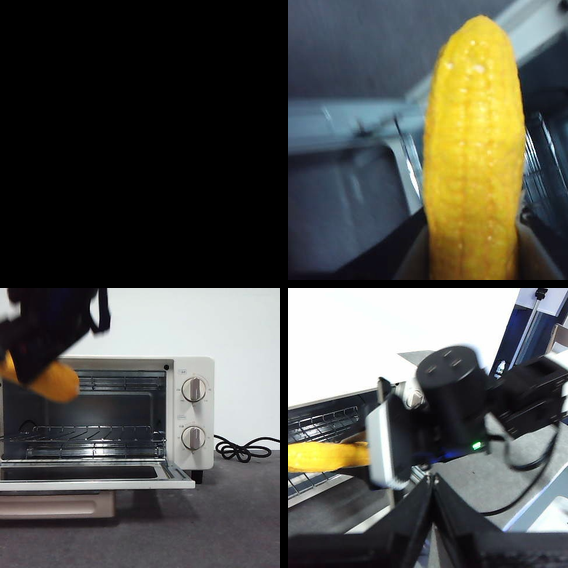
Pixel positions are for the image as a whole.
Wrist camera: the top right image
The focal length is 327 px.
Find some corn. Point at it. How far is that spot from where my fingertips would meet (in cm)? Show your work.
Where the fingertips would meet: at (474, 212), depth ≈ 13.4 cm
Corn: at (473, 150), depth ≈ 9.6 cm
Ahead = object depth - fingertip depth = 9.6 - 13.4 = -3.8 cm
Right of the fingertips ≈ 0.0 cm
Down from the fingertips ≈ -2.5 cm
Total distance = √(ahead² + right² + down²) = √((-3.8)² + 0.0² + (-2.5)²) = 4.5 cm
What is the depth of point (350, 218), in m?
0.251
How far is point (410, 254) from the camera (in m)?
0.091
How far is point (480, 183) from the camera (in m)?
0.097
